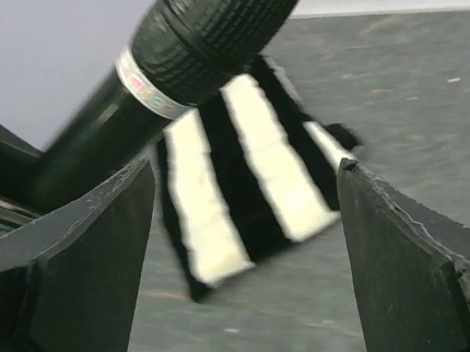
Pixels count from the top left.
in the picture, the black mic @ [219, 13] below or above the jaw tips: above
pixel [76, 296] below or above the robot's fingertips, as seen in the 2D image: below
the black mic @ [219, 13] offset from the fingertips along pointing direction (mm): 52
